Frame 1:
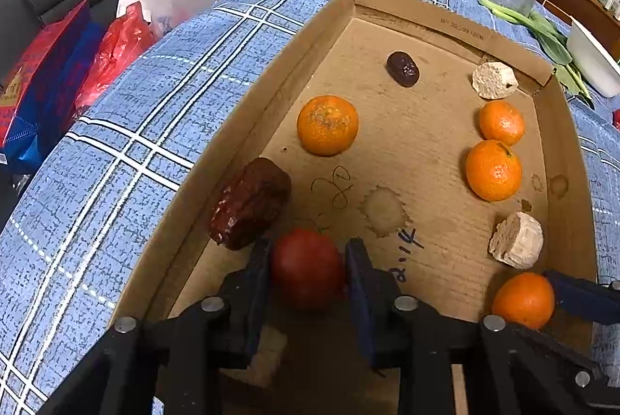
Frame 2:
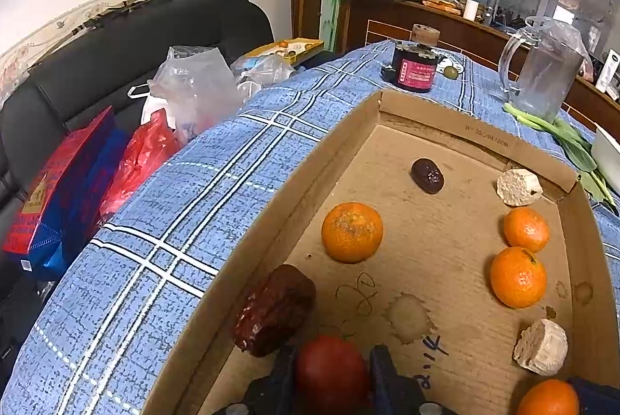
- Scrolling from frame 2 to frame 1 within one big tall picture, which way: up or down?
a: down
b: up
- a
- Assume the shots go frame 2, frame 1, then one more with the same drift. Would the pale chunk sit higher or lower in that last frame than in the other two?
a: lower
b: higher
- b
